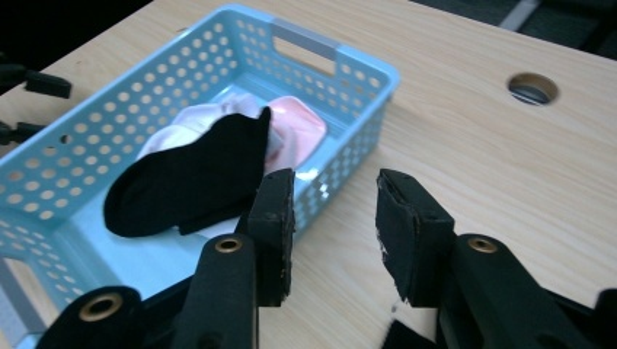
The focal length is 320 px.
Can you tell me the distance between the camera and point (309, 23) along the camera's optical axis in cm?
43.5

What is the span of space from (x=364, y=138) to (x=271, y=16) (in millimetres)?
156

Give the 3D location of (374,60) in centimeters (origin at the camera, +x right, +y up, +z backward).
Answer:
(5.5, 9.3, -25.8)

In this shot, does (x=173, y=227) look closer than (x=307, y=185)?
No

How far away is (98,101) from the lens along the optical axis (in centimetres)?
27.4

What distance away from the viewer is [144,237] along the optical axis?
11.27 inches

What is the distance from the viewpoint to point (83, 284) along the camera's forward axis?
26.2 centimetres

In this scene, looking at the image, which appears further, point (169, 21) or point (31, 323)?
point (169, 21)

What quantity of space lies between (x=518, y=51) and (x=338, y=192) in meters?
0.277

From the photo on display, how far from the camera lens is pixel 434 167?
294mm

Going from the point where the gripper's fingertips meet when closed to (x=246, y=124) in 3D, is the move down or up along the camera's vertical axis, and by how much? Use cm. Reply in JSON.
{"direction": "up", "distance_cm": 4.9}

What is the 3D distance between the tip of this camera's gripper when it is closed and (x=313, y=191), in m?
0.123

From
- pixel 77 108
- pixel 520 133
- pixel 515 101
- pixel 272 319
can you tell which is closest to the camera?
pixel 272 319

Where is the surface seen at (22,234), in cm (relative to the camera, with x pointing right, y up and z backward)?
(-23.3, -5.0, -25.6)

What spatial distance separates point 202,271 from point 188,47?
1.017 ft

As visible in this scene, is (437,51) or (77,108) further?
(437,51)

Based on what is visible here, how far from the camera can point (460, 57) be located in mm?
368

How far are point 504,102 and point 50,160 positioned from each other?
43.1 centimetres

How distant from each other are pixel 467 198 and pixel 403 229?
0.743 ft

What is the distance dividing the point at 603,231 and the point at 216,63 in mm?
388

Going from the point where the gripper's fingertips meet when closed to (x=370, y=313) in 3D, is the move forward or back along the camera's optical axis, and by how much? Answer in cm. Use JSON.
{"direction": "forward", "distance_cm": 12.3}

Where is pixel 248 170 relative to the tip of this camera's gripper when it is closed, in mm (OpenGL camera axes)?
(-57, 9, -143)

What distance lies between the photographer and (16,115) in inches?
15.67

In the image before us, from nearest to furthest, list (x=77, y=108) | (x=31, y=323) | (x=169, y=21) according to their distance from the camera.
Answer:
(x=31, y=323) → (x=77, y=108) → (x=169, y=21)

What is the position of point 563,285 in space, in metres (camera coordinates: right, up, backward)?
(0.188, -0.082, -0.231)

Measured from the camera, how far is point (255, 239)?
75 millimetres

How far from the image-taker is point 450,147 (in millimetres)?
304
